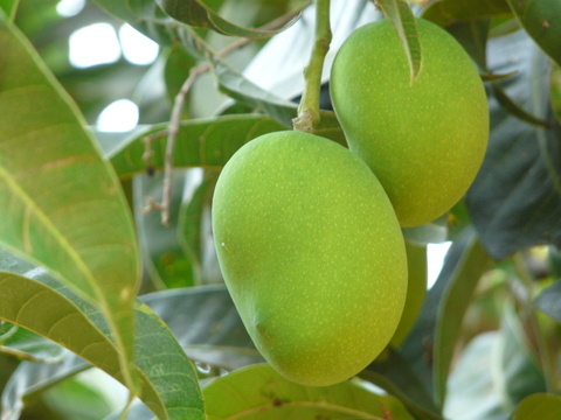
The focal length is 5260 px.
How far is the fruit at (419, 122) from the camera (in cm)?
235.0
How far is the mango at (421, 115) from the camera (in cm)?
235.0
